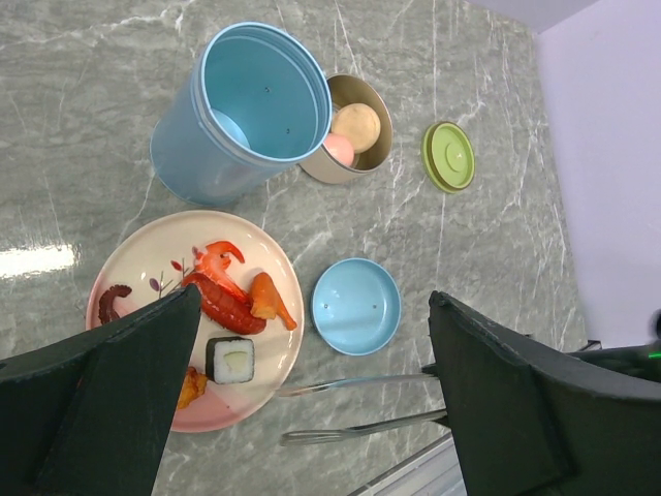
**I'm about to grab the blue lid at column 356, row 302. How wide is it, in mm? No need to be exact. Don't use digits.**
One hundred eight millimetres

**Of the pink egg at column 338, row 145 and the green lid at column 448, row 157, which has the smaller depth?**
The pink egg

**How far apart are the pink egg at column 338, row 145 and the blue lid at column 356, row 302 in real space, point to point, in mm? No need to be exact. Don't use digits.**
One hundred eighty-eight millimetres

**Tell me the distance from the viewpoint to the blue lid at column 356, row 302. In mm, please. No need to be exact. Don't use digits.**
Four hundred ninety-five millimetres

